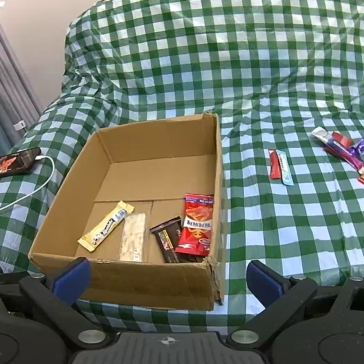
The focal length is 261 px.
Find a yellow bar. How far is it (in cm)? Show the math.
Position in the image: (105, 225)
Edges: (83, 247), (127, 203)
Apparent size = sqrt((127 - 83)^2 + (247 - 203)^2) = 62 px
Physical size ≈ 12.0 cm
Depth = focal length * physical size / apparent size = 261 * 12.0 / 62 = 50.5 cm
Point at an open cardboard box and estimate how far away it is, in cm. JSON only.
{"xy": [137, 280], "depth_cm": 33.3}
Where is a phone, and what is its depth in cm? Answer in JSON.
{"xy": [12, 164], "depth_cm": 49.3}
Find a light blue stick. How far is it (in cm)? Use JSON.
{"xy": [286, 169], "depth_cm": 51.2}
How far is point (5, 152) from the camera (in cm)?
90.3
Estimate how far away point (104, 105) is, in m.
0.747
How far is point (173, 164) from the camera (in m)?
0.582
